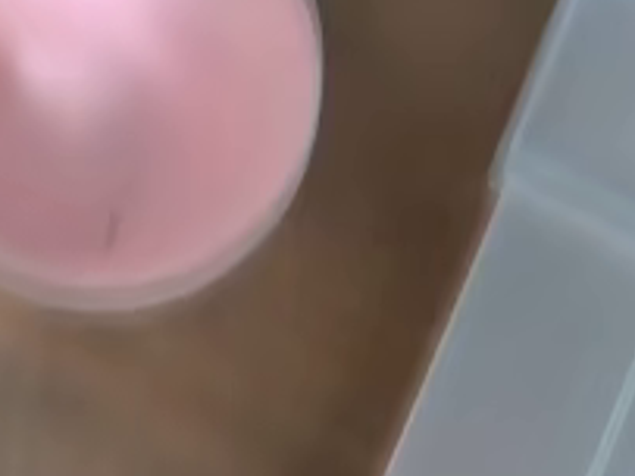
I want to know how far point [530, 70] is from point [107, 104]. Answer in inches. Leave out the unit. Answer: 4.5
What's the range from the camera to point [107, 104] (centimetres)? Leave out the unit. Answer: 24.2
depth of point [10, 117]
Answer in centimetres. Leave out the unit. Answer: 23.8
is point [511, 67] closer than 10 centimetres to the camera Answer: no
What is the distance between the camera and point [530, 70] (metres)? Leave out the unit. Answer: 0.289
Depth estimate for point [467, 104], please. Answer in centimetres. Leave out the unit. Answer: 28.2
